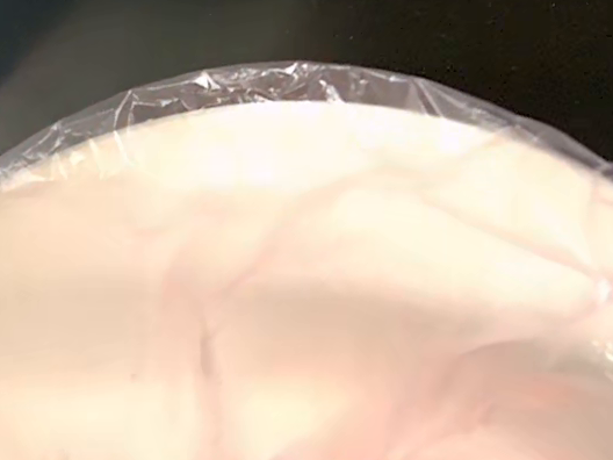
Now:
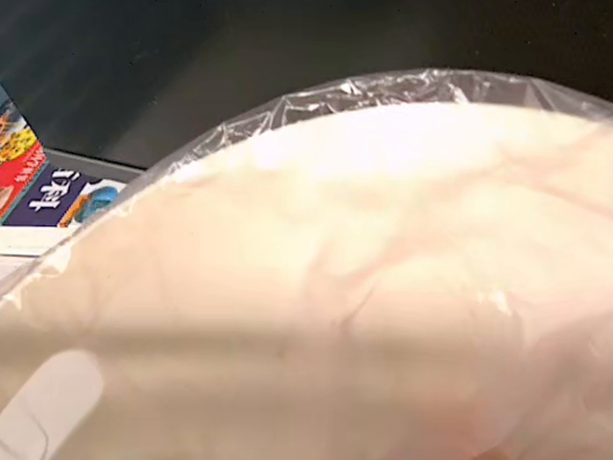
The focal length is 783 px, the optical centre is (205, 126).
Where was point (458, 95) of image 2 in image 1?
[330, 94]
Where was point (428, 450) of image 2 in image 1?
out of view
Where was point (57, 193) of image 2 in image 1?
out of view
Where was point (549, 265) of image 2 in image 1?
[429, 280]
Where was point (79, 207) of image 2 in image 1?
out of view
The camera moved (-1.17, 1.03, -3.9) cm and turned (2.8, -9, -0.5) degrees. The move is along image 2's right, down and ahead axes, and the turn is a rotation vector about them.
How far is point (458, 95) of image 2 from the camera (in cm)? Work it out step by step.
Match in image 1: (330, 94)
Lens distortion: small
Corrected for the turn = (330, 94) rotated by (-2.8, 9, 0.5) degrees = (460, 134)
Shift in y = 134 - 95 = 39 px
Pixels from centre = 134 - 126 = 8 px
Depth = (focal length * move down - pixels from centre * move ahead) / shift = (783 * 1.03 - 8 * (-3.9)) / 39 = (806.49 - (-31.2)) / 39 = 837.69 / 39 = 21.5 cm
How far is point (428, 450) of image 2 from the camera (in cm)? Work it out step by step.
Match in image 1: out of view, so can't triangulate
Depth ~ 31.9 cm
